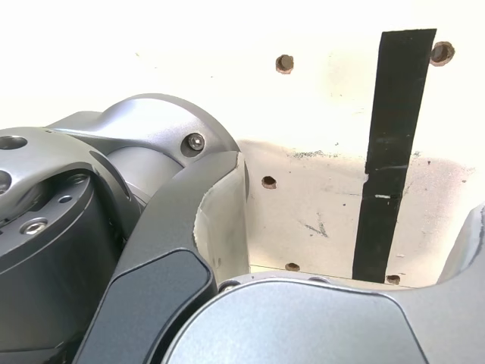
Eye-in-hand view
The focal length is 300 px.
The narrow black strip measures 0.020 meters across.
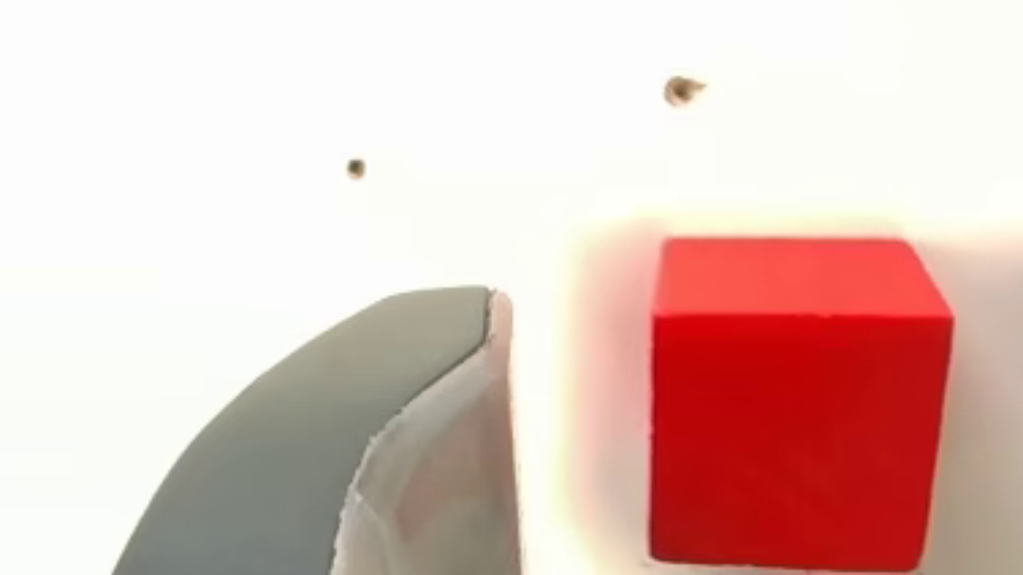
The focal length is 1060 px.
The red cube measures 0.040 meters across.
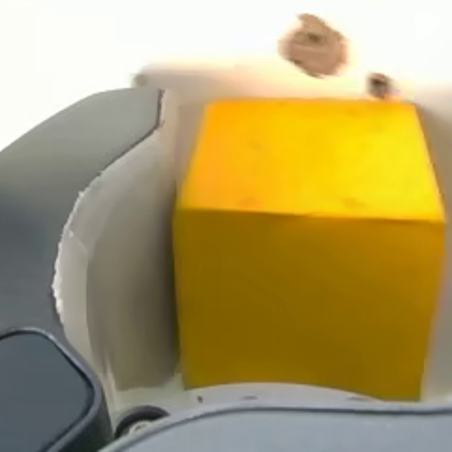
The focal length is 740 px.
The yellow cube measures 0.039 meters across.
